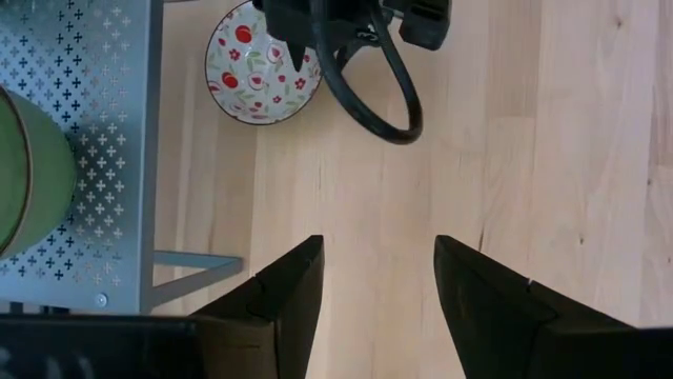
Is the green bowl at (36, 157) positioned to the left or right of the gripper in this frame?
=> left
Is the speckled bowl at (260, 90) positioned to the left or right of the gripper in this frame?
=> left
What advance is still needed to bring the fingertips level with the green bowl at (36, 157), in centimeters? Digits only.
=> 9.5
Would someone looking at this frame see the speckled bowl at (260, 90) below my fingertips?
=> no
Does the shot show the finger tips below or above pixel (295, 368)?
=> above
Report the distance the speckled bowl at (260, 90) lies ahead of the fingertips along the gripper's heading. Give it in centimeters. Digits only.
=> 28.7
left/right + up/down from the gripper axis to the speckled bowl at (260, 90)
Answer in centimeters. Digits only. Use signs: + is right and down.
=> -9.7, -3.5
